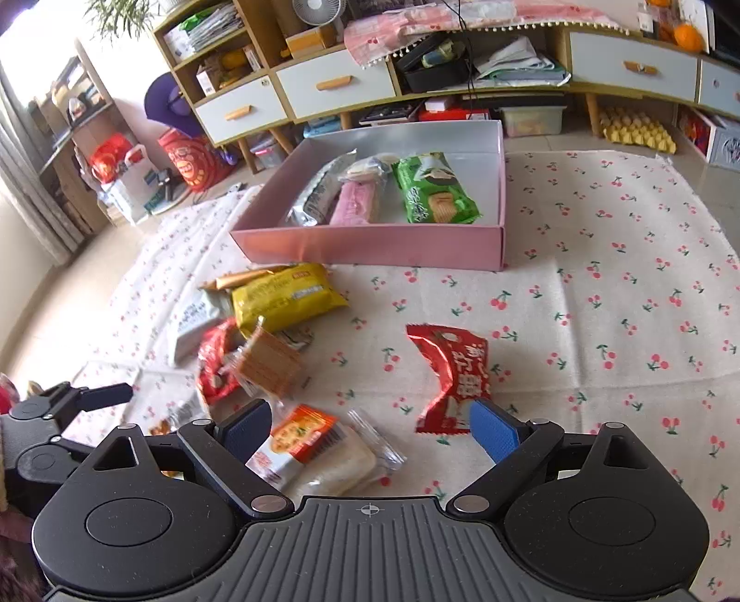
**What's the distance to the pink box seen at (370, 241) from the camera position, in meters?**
0.271 m

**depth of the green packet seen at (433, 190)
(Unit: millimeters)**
268 mm

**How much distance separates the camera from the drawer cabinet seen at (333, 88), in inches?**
36.1 in

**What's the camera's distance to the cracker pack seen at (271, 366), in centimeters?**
22.6 cm

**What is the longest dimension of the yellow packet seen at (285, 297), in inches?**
3.1 in

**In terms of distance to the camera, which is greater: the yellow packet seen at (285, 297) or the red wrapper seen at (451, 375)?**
the yellow packet

